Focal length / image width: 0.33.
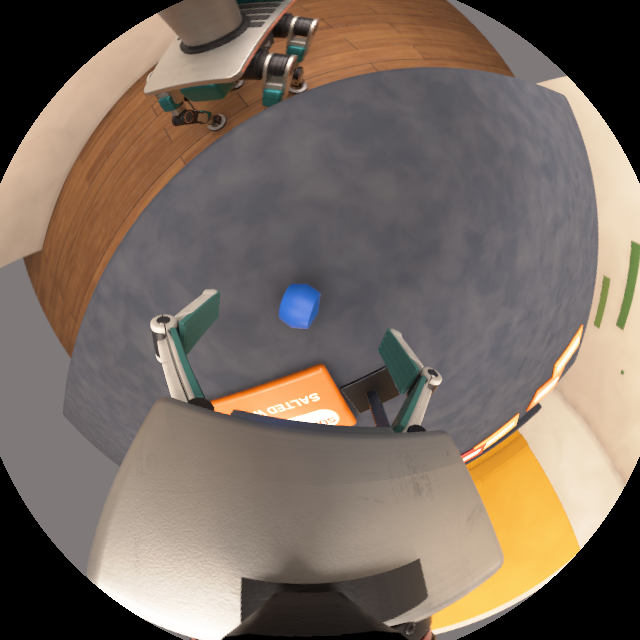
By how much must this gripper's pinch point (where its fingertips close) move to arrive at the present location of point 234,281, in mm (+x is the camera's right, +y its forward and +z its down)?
(-76, 31, -42)

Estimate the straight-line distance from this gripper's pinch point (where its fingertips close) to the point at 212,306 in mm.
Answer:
74

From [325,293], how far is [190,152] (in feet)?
3.63

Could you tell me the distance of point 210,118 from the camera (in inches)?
20.16

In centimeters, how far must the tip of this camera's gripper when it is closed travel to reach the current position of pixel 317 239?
8.2

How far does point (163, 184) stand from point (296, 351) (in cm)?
116.0

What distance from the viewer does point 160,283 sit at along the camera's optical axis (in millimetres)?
195

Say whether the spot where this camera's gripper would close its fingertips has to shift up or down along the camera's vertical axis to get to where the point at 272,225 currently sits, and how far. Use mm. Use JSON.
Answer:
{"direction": "up", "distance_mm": 92}

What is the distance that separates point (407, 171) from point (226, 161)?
0.584ft

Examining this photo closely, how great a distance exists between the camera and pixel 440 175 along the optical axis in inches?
6.31

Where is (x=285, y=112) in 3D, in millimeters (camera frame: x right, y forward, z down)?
(-33, 128, -198)

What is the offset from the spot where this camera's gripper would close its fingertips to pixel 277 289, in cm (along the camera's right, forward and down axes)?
(-3.0, 3.9, -3.3)

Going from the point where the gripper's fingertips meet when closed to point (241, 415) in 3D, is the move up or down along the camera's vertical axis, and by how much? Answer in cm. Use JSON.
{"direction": "down", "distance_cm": 2.6}

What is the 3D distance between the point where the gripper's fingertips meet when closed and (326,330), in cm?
6.8

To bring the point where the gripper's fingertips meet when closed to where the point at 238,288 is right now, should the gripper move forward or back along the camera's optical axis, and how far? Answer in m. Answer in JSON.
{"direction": "forward", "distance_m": 0.035}

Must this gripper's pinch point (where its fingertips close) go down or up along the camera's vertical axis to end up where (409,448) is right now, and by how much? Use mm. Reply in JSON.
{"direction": "down", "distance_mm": 35}

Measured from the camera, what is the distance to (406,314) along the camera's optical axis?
0.23 meters

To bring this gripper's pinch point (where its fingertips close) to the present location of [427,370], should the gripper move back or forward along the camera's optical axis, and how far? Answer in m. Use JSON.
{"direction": "back", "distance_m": 0.045}

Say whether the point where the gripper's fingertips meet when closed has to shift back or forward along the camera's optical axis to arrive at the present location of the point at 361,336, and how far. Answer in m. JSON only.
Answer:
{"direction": "forward", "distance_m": 0.070}

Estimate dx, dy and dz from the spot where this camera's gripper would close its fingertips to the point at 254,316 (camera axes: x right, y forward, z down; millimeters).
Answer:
(-59, 51, -6)
